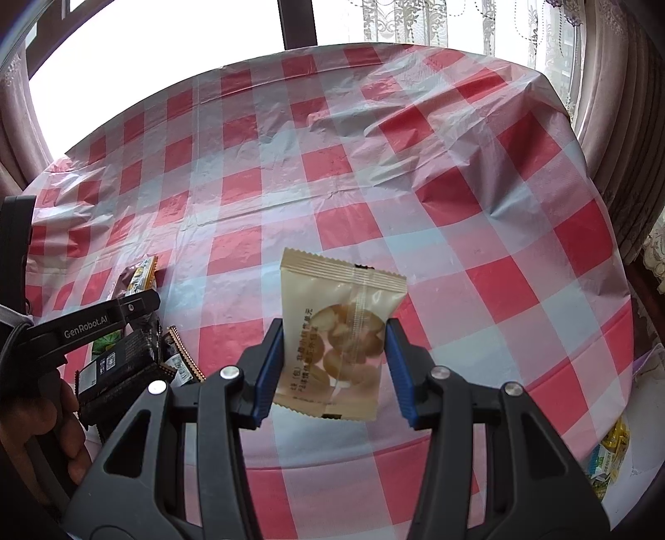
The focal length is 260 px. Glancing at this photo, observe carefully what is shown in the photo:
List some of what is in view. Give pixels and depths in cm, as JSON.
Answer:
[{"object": "checked tablecloth", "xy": [373, 187], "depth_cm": 27.5}]

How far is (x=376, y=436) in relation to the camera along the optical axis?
12.4cm

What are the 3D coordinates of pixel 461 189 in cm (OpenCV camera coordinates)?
(12.8, -7.1, 23.4)

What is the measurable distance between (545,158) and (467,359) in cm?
20.0

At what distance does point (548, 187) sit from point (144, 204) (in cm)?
51.9

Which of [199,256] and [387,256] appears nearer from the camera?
[387,256]

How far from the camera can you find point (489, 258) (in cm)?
20.1

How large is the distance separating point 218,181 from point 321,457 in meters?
0.331

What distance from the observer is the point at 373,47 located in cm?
34.3

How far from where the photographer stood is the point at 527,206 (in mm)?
192

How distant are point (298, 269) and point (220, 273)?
0.135 m

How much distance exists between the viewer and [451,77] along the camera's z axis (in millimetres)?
241

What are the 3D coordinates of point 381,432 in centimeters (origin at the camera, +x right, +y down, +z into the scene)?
(2.7, 10.4, 12.6)

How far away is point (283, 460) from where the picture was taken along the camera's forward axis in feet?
0.383

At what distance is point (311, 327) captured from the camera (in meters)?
0.111

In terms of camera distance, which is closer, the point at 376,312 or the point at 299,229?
the point at 376,312

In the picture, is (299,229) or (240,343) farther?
(299,229)

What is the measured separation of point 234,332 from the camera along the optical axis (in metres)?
0.178
